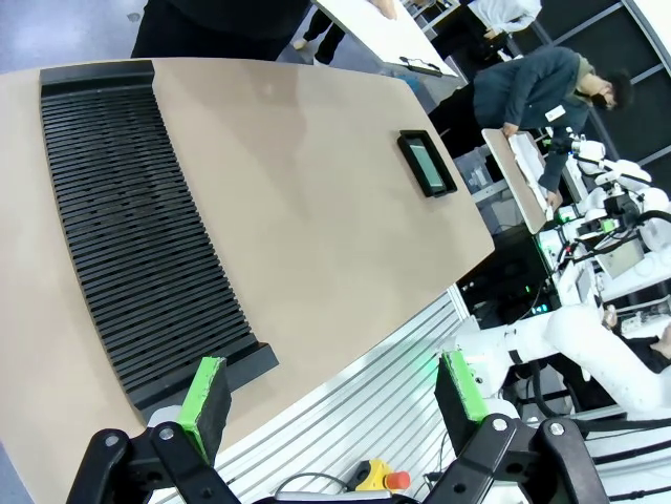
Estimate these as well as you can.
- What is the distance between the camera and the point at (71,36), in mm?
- 1246 millimeters.
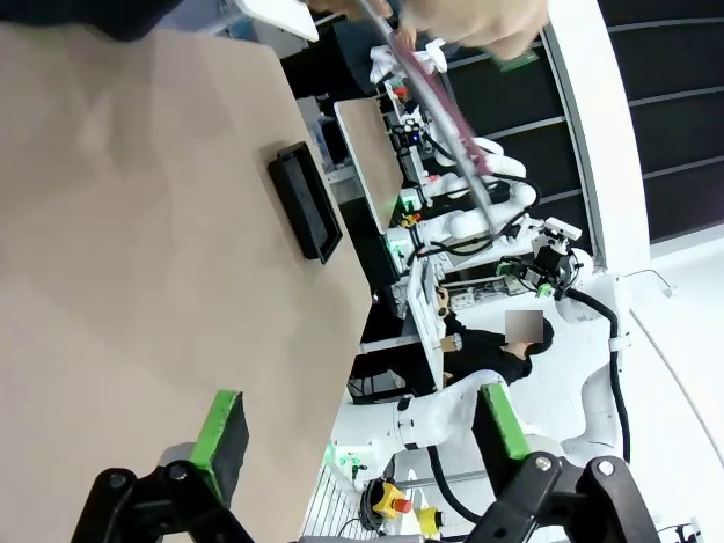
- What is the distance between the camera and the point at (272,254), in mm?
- 568 millimeters.
